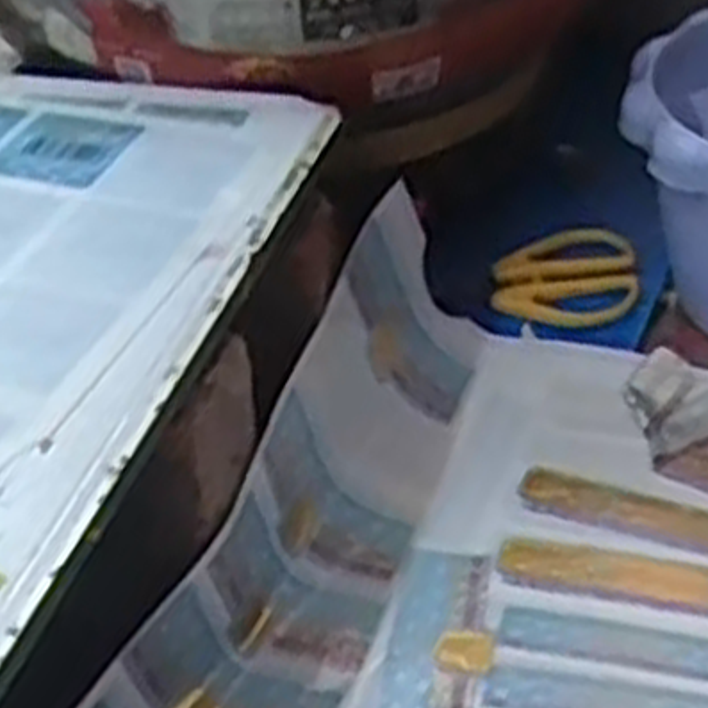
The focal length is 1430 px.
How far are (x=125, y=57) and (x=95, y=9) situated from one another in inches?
0.83

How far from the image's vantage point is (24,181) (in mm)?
517

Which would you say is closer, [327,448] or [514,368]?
[327,448]

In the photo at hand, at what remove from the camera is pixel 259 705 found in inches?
19.43

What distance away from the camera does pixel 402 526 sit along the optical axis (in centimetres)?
55.3

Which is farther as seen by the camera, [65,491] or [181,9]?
[181,9]

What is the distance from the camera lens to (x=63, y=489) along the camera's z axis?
0.399 metres

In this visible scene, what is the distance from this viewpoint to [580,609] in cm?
51.4

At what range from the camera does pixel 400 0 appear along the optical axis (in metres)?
0.522

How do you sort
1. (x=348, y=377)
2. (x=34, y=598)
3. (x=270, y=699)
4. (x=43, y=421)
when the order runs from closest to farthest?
(x=34, y=598)
(x=43, y=421)
(x=270, y=699)
(x=348, y=377)

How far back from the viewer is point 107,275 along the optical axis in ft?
1.544

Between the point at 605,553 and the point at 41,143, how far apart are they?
0.848 ft

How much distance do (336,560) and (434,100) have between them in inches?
7.41

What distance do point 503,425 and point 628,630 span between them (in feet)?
0.375

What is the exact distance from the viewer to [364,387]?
0.562 m

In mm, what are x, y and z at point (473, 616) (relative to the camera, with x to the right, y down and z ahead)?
(43, 94, 513)

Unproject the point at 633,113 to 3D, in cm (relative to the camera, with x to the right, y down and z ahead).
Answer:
(11.1, -9.5, 55.9)

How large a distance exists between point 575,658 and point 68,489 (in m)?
0.196

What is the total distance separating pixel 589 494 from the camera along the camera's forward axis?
1.826 feet

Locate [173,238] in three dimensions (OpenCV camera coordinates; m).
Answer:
(-0.060, -0.039, 0.482)

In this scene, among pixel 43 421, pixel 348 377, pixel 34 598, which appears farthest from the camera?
pixel 348 377

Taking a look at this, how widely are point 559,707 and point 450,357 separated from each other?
0.562 feet
